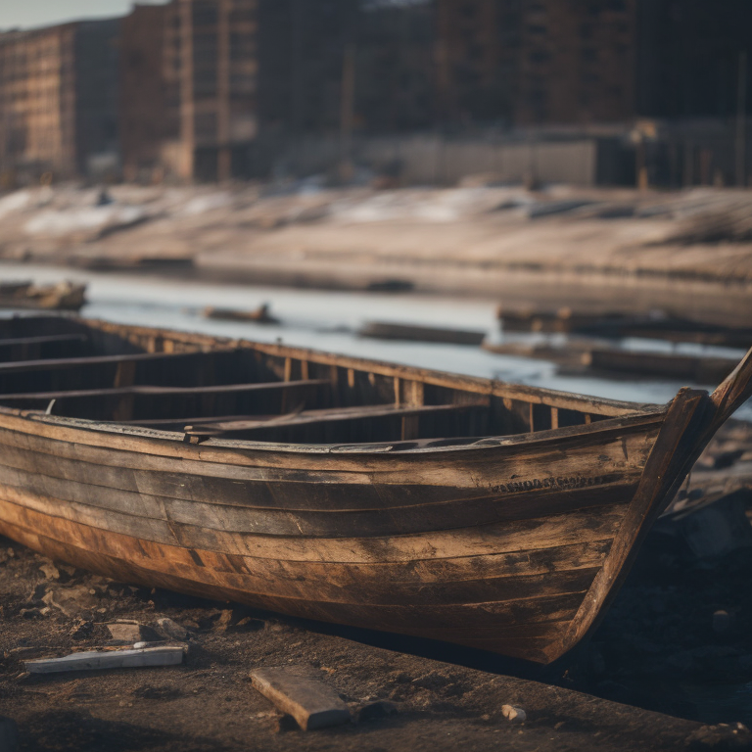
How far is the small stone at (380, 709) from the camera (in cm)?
537.5
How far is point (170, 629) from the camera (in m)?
6.43
